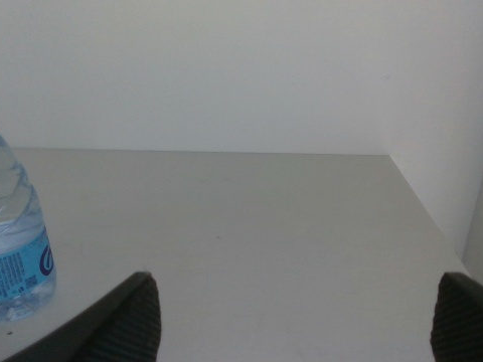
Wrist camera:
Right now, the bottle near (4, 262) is 27.1 cm from the gripper tips.
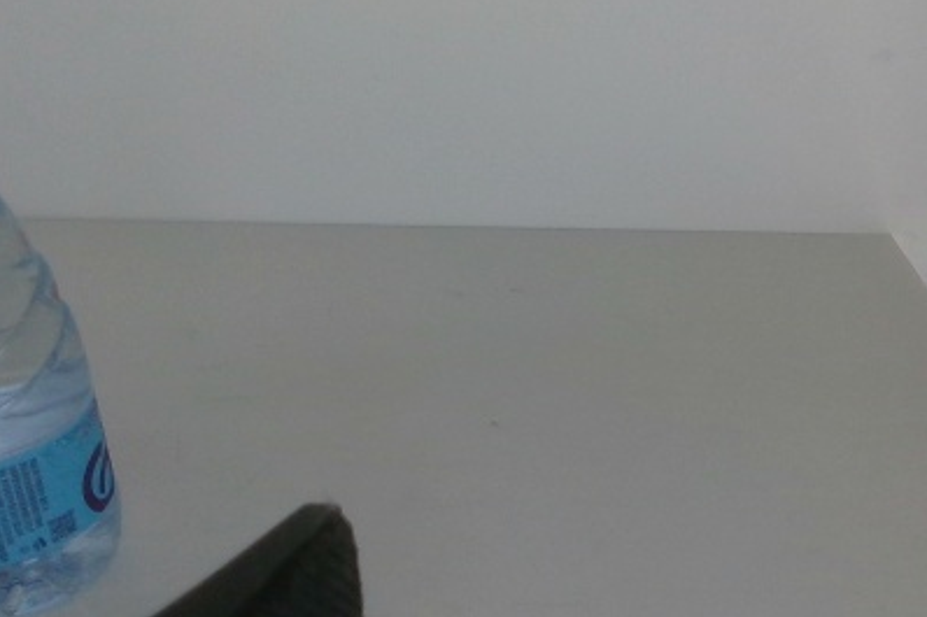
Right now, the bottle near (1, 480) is 27.2 cm from the gripper tips.
